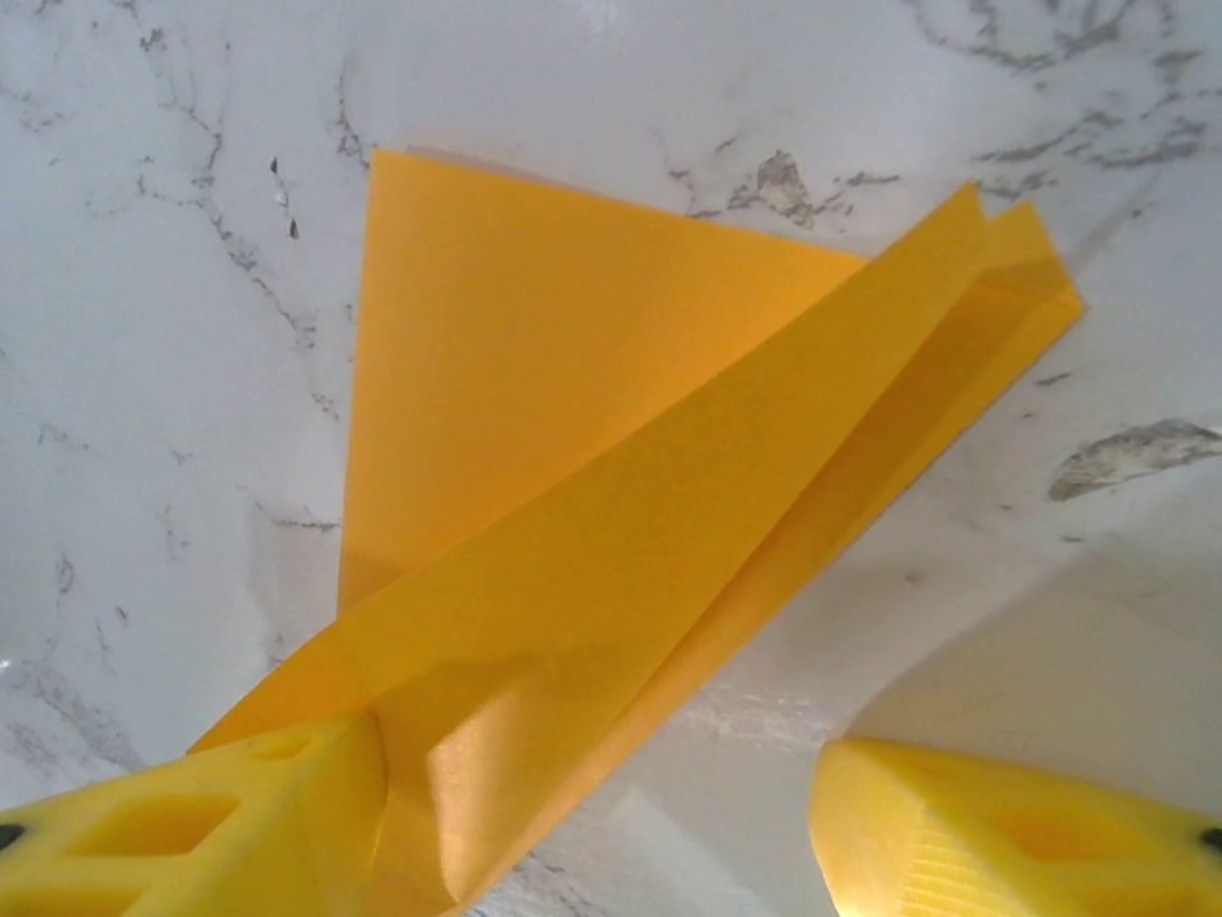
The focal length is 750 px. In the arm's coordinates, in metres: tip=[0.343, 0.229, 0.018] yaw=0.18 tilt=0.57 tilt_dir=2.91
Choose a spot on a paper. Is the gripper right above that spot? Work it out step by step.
Paper: at (631, 415)
Going straight down, the gripper lands at: (643, 727)
Error right in the picture ≈ -0.001 m
Error up in the picture ≈ 0.042 m
Picture right, in the arm's axes = (cos(yaw), sin(yaw)) = (cos(0.18), sin(0.18)) = (0.984, 0.179)
Picture up, in the arm's axes = (-sin(yaw), cos(yaw)) = (-0.179, 0.984)
Move = error right × picture right + error up × picture up = -0.001 × (0.984, 0.179) + 0.042 × (-0.179, 0.984) = (-0.009, 0.041) m
Goal = tip + move = (0.343, 0.229) + (-0.009, 0.041) = (0.334, 0.270) m
Distance to move = √((-0.009)² + 0.041²) = 0.042 m
Lined up (within 0.02 m)? 0.042 ≥ 0.02, so no
